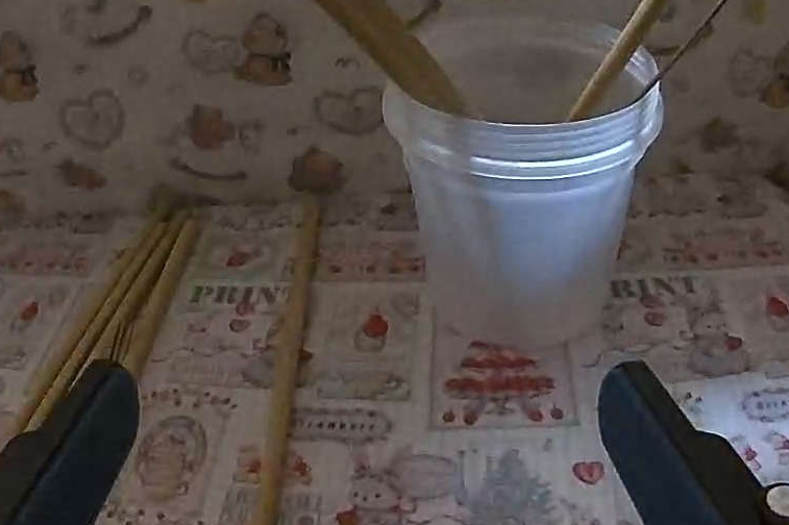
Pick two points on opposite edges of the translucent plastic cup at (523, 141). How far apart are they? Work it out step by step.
Real size ≈ 13.2 cm
Edges: (523, 18), (523, 347)
Apparent size = 347 - 18 = 329 px
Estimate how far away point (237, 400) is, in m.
0.234
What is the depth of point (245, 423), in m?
0.225
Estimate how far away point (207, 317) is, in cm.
27.4
